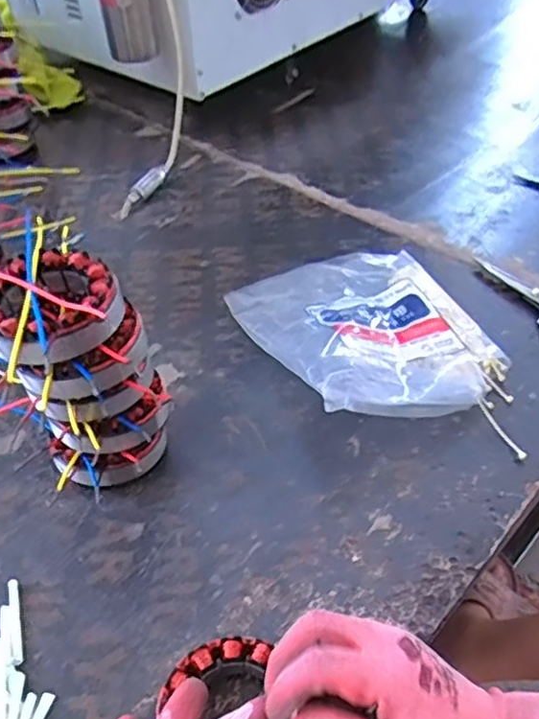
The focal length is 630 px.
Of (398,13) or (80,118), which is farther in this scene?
(398,13)

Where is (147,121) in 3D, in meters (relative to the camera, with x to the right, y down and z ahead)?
(-0.162, -0.309, 0.968)

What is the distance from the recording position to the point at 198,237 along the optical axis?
767 millimetres

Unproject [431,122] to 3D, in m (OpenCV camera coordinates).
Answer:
(0.237, -0.326, 0.995)

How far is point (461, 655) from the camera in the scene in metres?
0.663

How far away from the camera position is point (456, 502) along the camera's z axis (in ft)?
1.538

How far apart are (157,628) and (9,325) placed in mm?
208

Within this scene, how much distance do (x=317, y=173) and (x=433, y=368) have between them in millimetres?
393

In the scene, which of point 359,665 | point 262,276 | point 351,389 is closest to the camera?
point 359,665

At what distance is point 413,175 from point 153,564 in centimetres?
62.3

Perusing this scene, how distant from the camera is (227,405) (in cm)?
55.8

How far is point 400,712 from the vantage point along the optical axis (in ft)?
0.886

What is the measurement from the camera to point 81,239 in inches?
29.44

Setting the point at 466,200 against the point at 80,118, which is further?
the point at 80,118

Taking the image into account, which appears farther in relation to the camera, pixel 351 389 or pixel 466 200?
pixel 466 200

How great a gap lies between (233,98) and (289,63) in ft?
0.363

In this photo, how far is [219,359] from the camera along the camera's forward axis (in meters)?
0.607

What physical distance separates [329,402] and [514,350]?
22.0cm

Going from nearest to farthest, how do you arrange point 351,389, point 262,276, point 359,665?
point 359,665 < point 351,389 < point 262,276

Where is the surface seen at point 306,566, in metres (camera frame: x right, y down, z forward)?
(0.027, 0.149, 0.431)

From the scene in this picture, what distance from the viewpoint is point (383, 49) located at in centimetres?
121.2

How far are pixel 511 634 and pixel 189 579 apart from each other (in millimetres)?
398

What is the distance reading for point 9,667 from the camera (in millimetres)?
372
